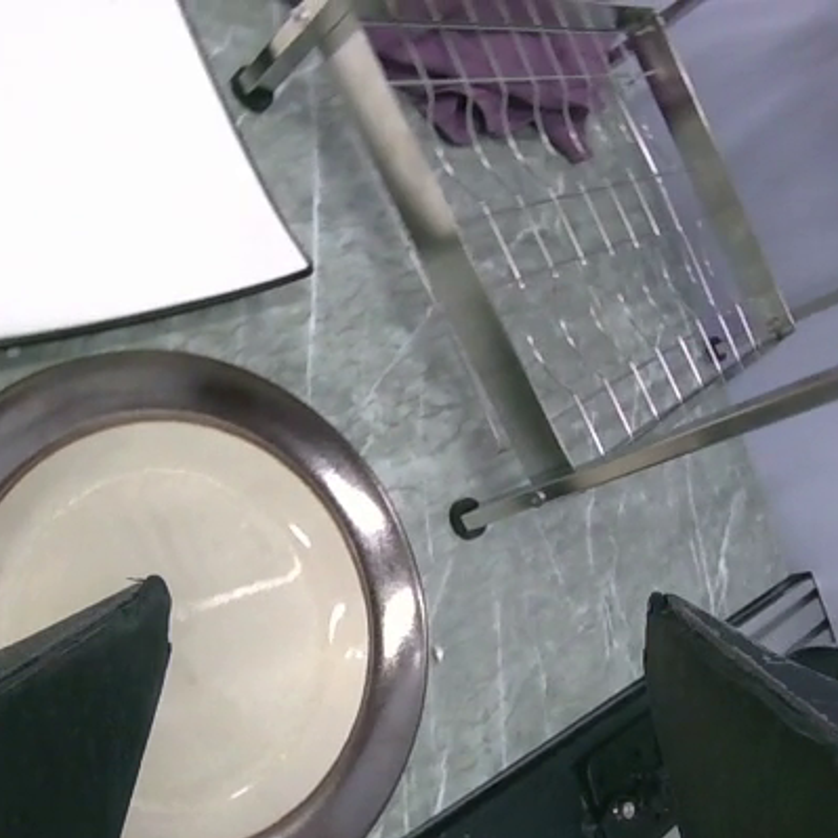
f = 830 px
How far must the arm move sideways so the gripper is aligned with the flat-lying white square plate at column 9, row 169? A rough figure will do. Say it as you would aloud.
left one hundred sixty-nine millimetres
How far must I push the gripper forward so the fingertips line up with the flat-lying white square plate at column 9, row 169? A rough figure will do. Say it as you would aloud.
two hundred twenty-nine millimetres
